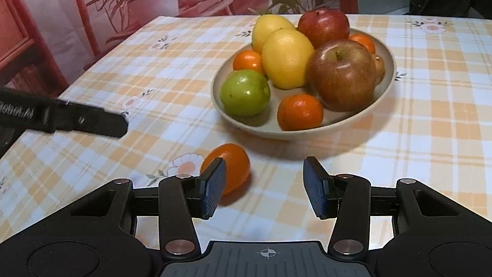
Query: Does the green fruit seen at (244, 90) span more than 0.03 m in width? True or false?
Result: true
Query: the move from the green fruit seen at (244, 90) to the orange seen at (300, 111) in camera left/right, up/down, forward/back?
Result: right by 0.047 m; down by 0.017 m; back by 0.037 m
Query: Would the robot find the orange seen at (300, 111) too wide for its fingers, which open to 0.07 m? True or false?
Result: false
